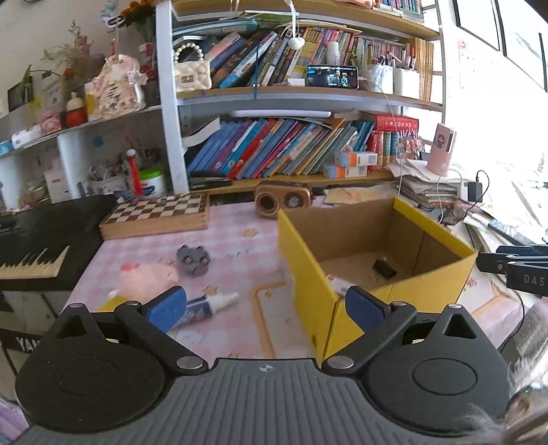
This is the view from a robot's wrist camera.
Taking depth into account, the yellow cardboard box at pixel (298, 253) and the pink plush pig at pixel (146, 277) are 22.5 cm apart.
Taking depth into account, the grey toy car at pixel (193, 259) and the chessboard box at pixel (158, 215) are 22.3 cm apart.
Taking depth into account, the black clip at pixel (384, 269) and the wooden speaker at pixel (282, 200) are 28.5 cm apart.
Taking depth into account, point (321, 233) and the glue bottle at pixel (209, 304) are 22.6 cm apart.
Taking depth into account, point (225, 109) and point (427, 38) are 83.3 cm apart.
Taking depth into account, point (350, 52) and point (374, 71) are 11.6 cm apart.
